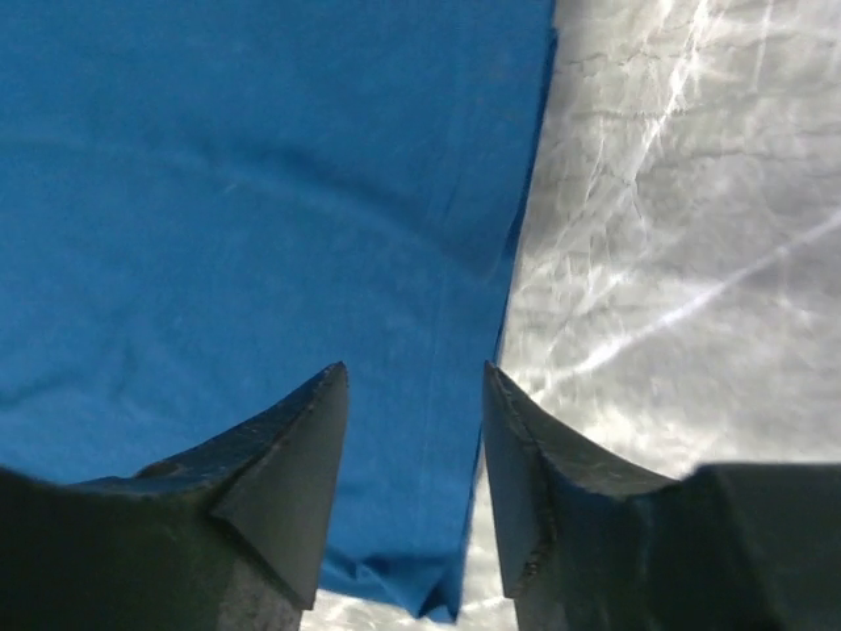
What's the fingertip-to-target distance if the target is the blue cloth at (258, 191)?
(A) 66 mm
(B) 100 mm
(B)
